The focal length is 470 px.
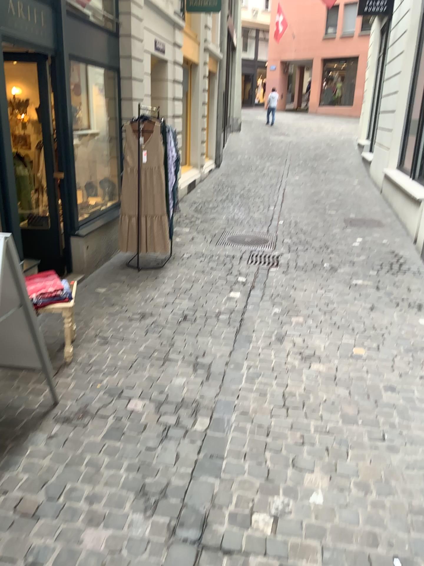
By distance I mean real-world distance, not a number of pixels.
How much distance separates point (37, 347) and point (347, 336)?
235 cm

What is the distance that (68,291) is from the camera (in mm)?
3152

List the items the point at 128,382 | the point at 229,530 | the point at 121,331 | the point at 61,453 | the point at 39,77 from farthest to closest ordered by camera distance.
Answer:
the point at 39,77 > the point at 121,331 > the point at 128,382 > the point at 61,453 > the point at 229,530

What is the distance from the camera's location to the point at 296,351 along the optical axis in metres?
3.50

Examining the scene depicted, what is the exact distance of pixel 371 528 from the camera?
6.38 feet

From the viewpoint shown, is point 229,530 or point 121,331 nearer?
point 229,530

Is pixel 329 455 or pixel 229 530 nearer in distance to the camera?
pixel 229 530

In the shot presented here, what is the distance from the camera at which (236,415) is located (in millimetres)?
2676

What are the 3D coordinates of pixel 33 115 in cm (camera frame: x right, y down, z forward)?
(-158, -144, 418)

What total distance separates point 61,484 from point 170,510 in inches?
20.7

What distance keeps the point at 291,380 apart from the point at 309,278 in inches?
76.1

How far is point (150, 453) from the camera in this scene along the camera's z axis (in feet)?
7.76

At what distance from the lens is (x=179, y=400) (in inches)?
111

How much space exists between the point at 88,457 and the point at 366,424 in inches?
59.5

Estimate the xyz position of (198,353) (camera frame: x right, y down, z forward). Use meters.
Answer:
(-0.09, 0.56, 3.40)

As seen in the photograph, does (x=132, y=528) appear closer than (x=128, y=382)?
Yes

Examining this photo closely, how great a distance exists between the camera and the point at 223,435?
2506 millimetres

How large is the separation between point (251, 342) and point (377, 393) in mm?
1018

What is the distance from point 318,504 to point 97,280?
3370 millimetres

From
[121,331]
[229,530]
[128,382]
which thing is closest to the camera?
[229,530]

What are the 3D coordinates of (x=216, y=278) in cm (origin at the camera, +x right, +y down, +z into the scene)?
(5, 2, 478)

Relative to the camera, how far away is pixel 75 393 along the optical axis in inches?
112

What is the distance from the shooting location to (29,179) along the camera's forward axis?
397cm
